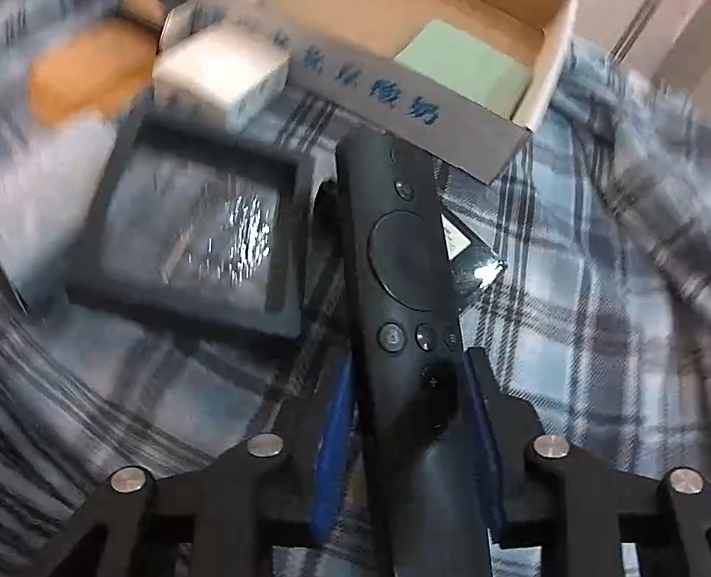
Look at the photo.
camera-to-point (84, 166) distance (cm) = 14
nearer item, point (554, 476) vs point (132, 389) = point (554, 476)
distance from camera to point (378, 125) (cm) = 20
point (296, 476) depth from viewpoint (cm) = 8
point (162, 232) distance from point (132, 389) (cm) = 6
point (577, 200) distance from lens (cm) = 21
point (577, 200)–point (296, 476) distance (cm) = 20
